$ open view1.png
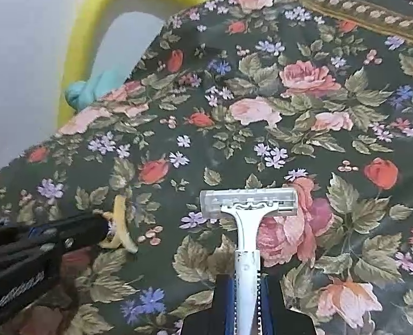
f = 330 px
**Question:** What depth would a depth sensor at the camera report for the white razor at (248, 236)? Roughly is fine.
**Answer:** 0.14 m

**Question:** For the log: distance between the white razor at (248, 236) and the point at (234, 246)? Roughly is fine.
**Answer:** 0.05 m

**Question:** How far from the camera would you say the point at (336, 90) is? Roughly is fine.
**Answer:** 0.29 m

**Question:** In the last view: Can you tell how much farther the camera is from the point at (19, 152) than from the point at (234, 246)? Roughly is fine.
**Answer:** 0.71 m

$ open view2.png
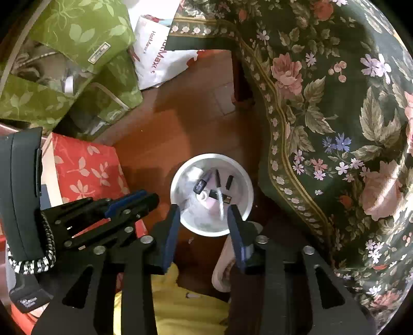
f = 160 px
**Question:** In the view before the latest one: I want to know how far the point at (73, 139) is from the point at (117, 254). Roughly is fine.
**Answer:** 0.13 m

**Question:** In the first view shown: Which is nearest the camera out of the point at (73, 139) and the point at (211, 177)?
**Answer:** the point at (211, 177)

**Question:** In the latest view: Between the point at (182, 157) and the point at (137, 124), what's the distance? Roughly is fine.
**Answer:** 0.25 m

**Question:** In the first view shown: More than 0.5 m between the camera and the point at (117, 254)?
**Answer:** no

